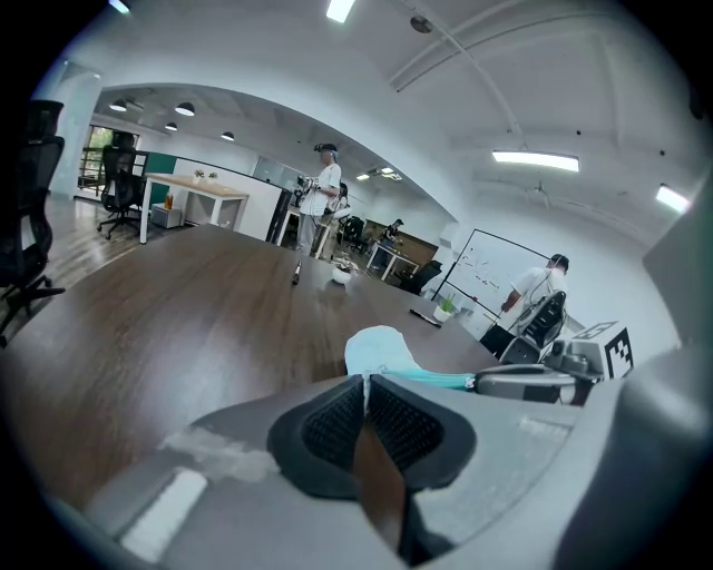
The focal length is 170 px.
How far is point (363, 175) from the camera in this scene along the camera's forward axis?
15.432 feet

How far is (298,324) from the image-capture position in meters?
0.280

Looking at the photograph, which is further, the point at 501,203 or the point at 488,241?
the point at 501,203

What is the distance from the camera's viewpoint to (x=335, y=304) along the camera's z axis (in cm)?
40.4

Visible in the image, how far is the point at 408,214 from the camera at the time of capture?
183.83 inches

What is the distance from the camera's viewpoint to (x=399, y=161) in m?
2.343

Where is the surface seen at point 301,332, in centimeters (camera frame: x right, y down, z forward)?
(-10.1, 7.0, 26.9)

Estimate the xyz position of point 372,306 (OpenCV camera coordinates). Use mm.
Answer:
(32, 48, 491)

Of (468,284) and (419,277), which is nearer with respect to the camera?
(468,284)

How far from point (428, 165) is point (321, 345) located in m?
3.466

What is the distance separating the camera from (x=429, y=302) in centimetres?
88.0

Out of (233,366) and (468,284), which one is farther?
(468,284)

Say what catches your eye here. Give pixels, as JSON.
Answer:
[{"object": "pouch", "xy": [380, 350]}]

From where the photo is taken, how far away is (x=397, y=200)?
5.117m

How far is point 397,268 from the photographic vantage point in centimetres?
448.2

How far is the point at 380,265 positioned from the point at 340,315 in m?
4.247

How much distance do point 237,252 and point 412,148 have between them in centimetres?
318.8

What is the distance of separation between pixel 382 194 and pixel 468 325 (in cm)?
491.1
